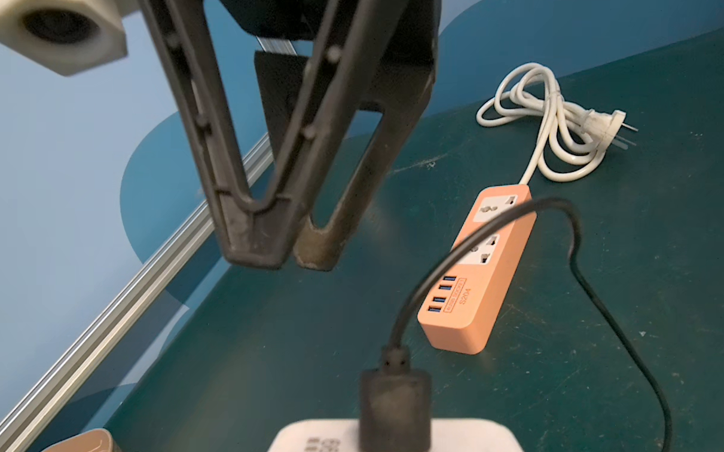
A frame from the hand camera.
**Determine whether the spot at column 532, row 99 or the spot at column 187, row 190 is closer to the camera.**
the spot at column 532, row 99

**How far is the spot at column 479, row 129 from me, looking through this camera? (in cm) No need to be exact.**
51 cm

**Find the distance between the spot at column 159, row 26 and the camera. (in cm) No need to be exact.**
11 cm

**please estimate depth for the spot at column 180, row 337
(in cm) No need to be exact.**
52 cm

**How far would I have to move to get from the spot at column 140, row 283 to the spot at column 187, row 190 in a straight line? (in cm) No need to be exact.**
15 cm

